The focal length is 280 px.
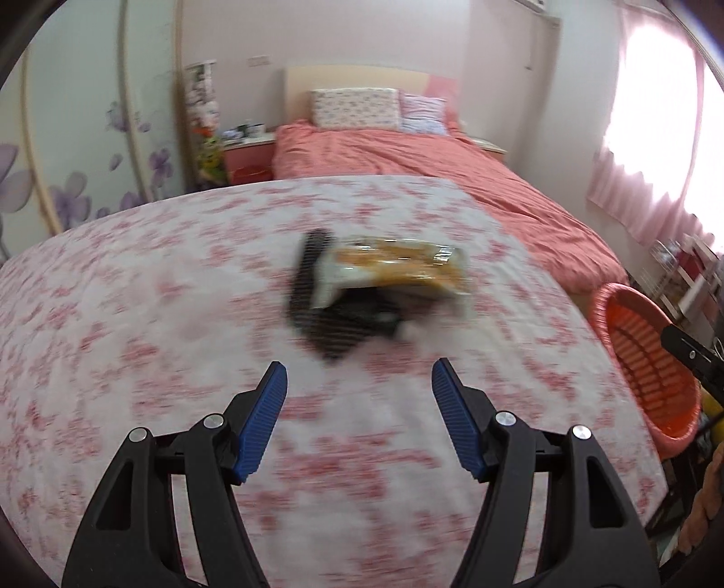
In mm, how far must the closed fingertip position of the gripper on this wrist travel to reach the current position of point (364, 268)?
91

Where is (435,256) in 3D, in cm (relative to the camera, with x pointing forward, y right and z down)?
(23.4, 6.4, -3.3)

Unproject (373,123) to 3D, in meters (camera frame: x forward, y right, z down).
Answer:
(1.824, 0.099, -1.295)

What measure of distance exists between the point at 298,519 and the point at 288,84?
239.4 cm

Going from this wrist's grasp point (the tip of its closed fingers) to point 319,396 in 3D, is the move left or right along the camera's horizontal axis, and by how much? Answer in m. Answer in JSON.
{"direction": "left", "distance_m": 0.026}

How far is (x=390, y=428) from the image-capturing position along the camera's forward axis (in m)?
0.156

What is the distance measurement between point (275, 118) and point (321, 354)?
2375mm

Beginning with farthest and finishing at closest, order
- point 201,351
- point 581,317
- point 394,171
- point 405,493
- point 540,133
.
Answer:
1. point 540,133
2. point 394,171
3. point 581,317
4. point 201,351
5. point 405,493

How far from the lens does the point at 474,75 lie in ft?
6.183

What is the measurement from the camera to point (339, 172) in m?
1.150

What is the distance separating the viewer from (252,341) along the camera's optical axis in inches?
7.66

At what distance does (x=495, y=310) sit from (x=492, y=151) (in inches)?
100.10

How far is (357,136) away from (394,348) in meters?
1.843

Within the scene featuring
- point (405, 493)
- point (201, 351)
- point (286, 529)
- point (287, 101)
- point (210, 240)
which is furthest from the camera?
point (287, 101)

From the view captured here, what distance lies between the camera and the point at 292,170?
122.6cm

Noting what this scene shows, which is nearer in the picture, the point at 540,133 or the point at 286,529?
the point at 286,529

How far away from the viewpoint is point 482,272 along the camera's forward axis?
10.76 inches

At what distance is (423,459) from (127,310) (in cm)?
28.2

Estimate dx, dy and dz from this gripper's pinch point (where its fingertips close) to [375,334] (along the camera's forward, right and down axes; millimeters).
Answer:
(77, 11, -5)

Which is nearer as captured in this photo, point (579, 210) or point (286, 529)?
point (286, 529)

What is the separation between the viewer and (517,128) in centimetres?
233.4

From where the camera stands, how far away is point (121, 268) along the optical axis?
244 millimetres

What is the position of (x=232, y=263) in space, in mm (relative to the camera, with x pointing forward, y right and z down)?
(257, -128, -31)

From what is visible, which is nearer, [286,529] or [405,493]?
[286,529]

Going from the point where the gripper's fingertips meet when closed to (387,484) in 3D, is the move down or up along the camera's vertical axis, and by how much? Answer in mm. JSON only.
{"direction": "down", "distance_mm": 71}

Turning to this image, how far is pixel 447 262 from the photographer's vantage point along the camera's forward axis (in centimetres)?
22.6

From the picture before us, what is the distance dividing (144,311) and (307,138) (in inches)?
68.22
